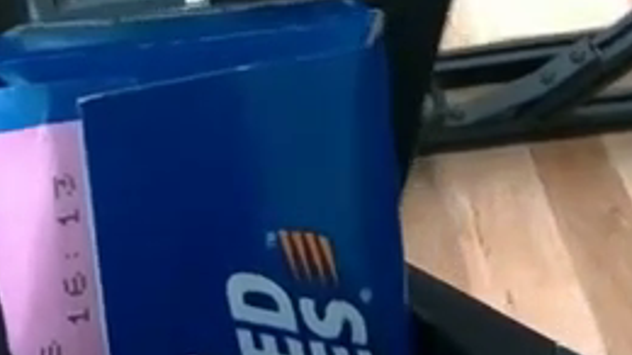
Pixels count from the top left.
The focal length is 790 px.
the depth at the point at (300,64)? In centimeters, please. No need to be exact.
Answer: Roughly 7 cm from the viewpoint.
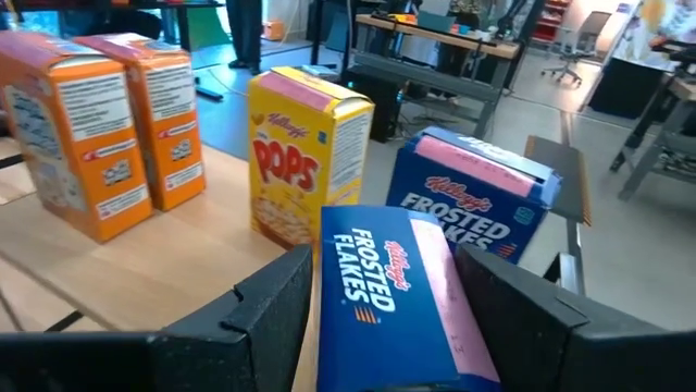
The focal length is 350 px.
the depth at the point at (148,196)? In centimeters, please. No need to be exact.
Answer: Roughly 27 cm from the viewpoint.
